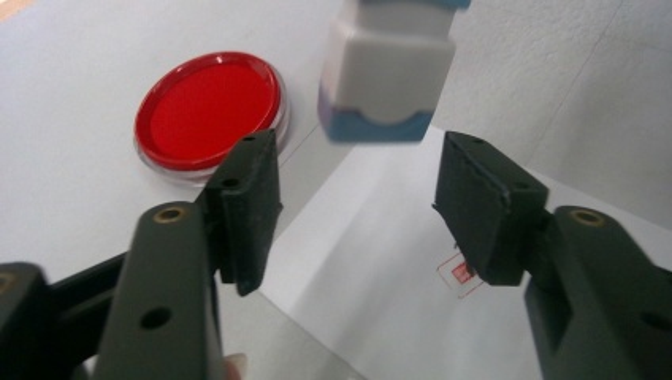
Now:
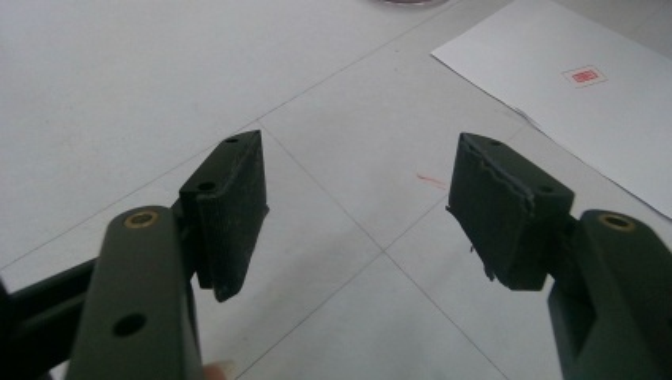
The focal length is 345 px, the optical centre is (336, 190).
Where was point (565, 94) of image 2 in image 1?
[441, 312]
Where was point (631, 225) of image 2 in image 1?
on the gripper
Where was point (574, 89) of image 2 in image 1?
[455, 297]
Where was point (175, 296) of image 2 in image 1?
on the gripper
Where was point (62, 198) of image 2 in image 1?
out of view
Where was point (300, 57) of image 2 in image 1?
hidden
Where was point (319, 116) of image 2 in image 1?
out of view
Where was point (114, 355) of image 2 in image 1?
on the gripper
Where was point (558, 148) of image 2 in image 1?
out of view
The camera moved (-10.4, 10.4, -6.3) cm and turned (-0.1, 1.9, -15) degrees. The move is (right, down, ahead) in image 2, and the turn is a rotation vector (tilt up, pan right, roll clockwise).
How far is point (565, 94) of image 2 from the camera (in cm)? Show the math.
Match in image 1: (441, 312)
Lens distortion: small
With the camera's turn undone = (441, 312) rotated by (0.1, -1.9, 15) degrees = (394, 332)
Parallax in y = 332 - 94 = 238 px
Pixels from centre = 332 - 190 = 142 px
Depth = (focal length * move down - pixels from centre * move ahead) / parallax = (345 * 10.4 - 142 * (-6.3)) / 238 = (3588 - (-894.6)) / 238 = 4482.6 / 238 = 18.8 cm
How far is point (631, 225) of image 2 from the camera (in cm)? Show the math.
Match in image 1: it moves with the camera, so can't triangulate
Estimated depth ≈ 7.1 cm
